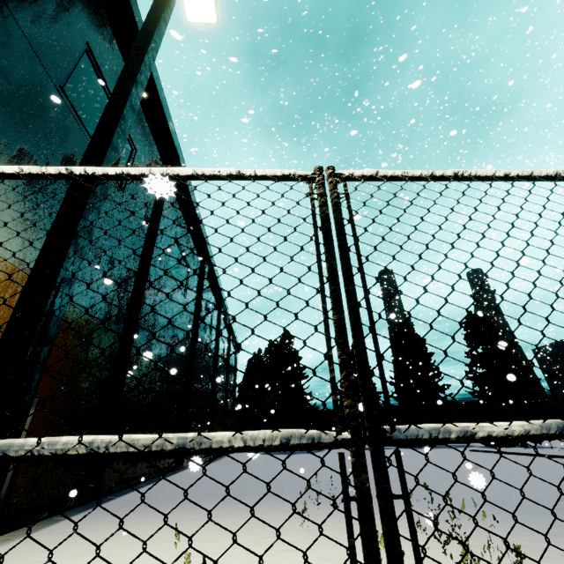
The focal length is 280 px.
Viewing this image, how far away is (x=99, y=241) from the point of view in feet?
31.7

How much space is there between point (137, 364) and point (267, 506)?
737 centimetres

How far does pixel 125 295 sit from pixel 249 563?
1018 cm

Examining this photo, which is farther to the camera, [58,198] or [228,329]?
[228,329]

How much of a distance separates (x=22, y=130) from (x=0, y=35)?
1851 mm

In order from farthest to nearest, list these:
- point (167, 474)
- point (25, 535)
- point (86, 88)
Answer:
point (167, 474), point (86, 88), point (25, 535)

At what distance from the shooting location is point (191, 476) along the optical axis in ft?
43.5

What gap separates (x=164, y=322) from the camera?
15.8 m

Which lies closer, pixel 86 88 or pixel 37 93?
pixel 37 93

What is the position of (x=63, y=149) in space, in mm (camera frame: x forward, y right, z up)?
(8008, -6194, 3766)

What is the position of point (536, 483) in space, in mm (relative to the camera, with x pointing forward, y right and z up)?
(8594, 7748, -6136)

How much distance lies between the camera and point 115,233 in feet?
35.1

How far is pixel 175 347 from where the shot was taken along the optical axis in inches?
700

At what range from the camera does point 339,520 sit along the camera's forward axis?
18.6 ft

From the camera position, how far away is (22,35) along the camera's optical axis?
21.9ft

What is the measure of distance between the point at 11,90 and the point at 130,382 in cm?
930

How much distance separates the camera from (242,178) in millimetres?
1906

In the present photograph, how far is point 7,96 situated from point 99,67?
15.7 ft

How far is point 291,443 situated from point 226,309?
33.8 m

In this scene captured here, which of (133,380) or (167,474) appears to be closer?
(133,380)

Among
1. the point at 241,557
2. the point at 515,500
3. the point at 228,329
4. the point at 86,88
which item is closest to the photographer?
the point at 241,557

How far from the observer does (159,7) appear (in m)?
3.68

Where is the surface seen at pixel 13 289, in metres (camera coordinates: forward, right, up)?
(6.38, -6.07, -0.17)
